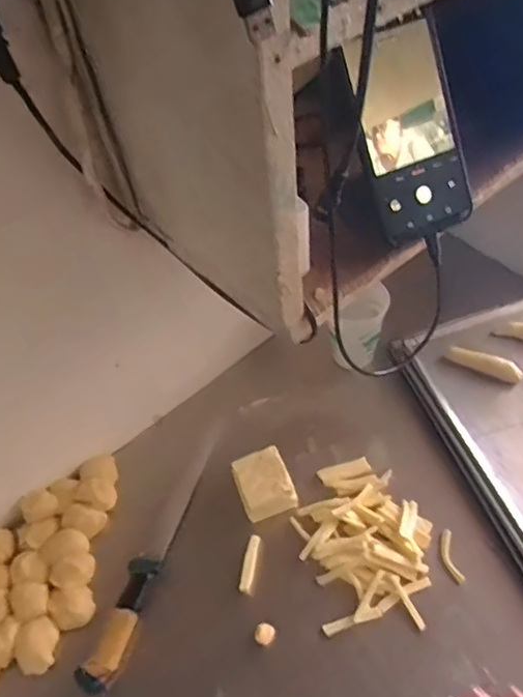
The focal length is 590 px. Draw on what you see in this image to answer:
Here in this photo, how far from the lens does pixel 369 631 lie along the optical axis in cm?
58.0

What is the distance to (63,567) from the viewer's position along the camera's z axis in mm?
630

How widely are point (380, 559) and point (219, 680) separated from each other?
0.195 metres

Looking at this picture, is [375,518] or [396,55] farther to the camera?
[375,518]

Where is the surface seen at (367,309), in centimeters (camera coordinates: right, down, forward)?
(13.5, -5.0, 74.6)

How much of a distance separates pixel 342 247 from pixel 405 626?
0.389m

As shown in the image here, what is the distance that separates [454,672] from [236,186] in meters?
0.495

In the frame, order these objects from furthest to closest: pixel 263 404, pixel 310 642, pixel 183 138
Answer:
pixel 263 404 → pixel 310 642 → pixel 183 138

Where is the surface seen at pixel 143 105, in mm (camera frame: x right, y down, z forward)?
(-79, -163, 395)

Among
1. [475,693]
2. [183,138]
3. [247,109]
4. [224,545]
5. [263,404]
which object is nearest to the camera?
[247,109]

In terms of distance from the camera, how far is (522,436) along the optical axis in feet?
2.183

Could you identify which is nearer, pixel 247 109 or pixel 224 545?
pixel 247 109

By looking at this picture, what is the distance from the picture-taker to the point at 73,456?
749mm

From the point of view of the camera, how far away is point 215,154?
1.156 ft

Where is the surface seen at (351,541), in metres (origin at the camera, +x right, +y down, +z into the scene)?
(0.095, 0.202, 0.618)

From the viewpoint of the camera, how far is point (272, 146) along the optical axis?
0.305m

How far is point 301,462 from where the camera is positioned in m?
0.705

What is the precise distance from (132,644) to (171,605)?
5.0 centimetres

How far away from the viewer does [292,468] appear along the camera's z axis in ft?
2.324

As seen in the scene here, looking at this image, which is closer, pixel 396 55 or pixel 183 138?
pixel 183 138

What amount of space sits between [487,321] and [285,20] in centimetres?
56.3

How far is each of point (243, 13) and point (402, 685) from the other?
570 mm

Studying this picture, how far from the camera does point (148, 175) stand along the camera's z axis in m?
0.459
